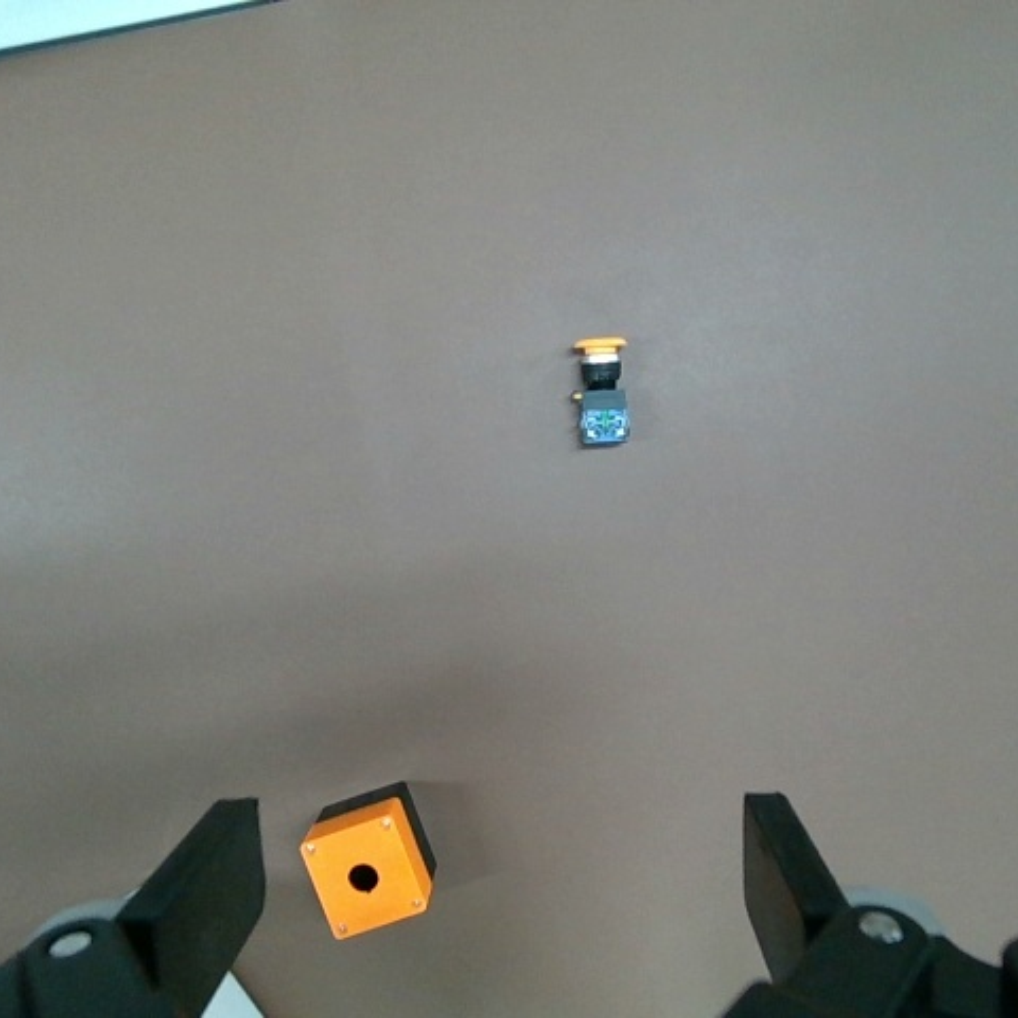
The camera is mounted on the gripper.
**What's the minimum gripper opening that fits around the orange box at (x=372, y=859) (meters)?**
0.084 meters

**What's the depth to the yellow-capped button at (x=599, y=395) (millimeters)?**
600 millimeters

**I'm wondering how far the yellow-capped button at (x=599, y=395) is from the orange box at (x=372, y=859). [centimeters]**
37.5 centimeters

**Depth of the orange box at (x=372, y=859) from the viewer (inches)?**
23.3 inches

